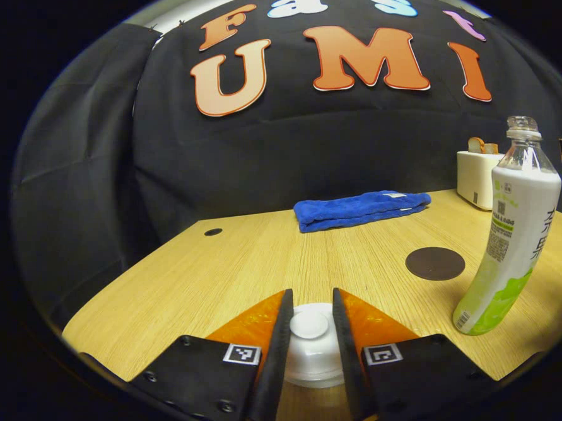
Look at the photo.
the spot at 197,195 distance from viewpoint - 75.7 centimeters
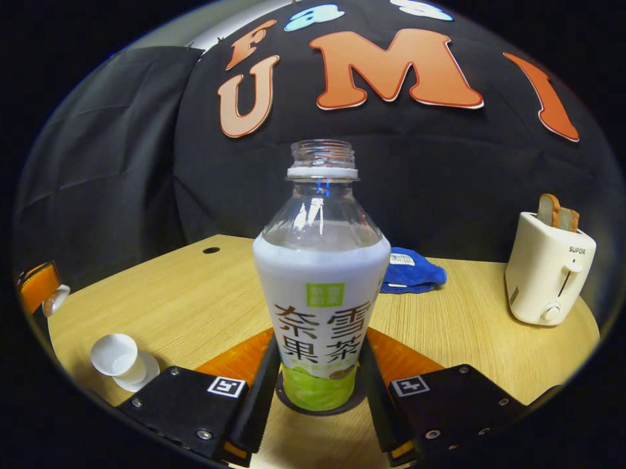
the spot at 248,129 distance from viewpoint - 52.2 centimeters
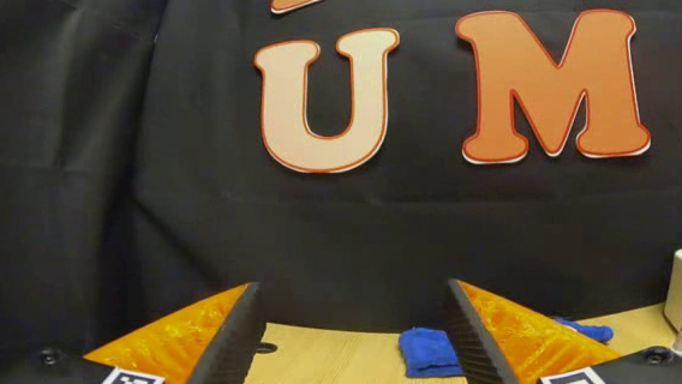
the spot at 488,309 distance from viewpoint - 13.0 centimeters
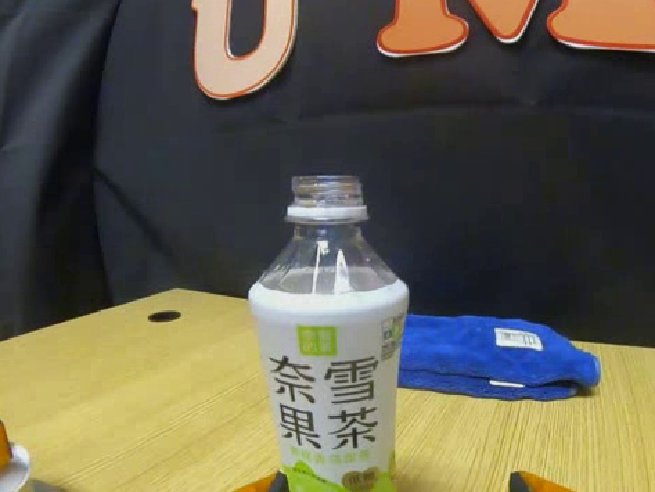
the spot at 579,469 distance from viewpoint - 22.4 centimeters
